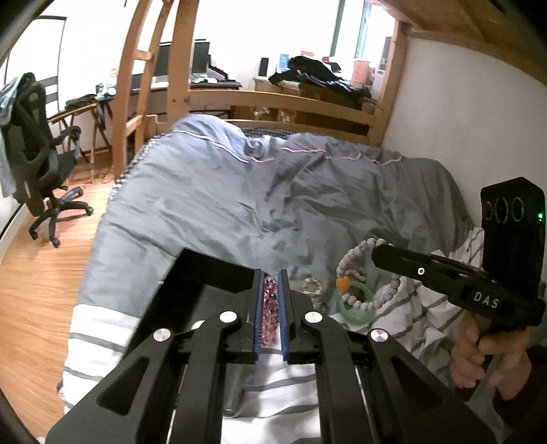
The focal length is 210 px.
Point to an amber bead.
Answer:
(343, 283)

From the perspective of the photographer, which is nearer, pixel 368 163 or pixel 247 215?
pixel 247 215

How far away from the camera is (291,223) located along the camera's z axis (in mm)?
430

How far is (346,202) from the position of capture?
497 millimetres

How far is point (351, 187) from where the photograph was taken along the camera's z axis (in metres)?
0.57

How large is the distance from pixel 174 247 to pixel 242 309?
0.838 ft

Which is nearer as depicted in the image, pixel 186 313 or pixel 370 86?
pixel 186 313

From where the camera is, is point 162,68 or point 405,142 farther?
point 162,68

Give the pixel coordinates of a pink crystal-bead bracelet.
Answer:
(270,307)

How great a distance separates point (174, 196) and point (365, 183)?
0.51 meters

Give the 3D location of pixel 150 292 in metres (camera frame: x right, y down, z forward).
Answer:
(-0.163, 0.088, 0.242)

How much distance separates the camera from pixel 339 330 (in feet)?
0.23

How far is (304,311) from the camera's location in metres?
0.09

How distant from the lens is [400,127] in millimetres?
932

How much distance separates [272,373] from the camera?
0.680 ft

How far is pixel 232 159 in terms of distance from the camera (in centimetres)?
56.4

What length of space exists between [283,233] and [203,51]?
1.84 meters

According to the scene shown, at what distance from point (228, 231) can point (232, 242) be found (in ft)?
0.10

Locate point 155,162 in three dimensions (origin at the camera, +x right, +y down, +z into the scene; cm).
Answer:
(-26.0, -14.5, 40.6)
